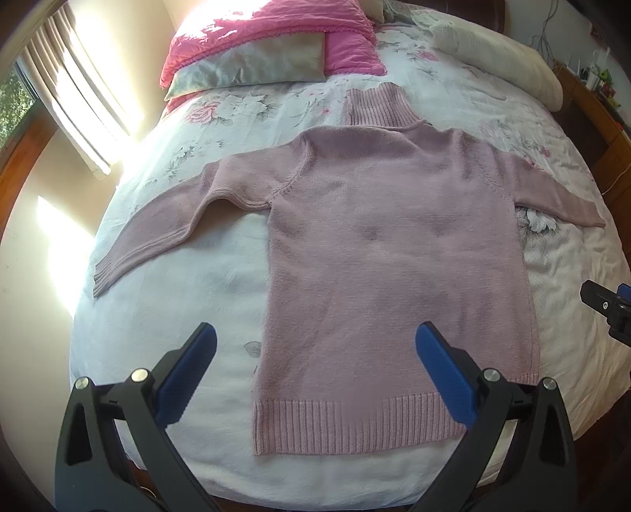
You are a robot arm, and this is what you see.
camera range to the spot at <334, 65>: 509 mm
sensor-to-bed at <165, 314> distance: 314 mm
camera-to-spot at <392, 350> distance: 286 mm
distance camera to the spot at <109, 260>: 361 mm
the pink sweater at <394, 255> depth: 337 mm
the spot at <198, 87> camera range: 509 mm
distance between the pink sweater at <394, 255> and the spot at <198, 87>: 693 mm
the spot at <377, 262> camera distance: 336 mm
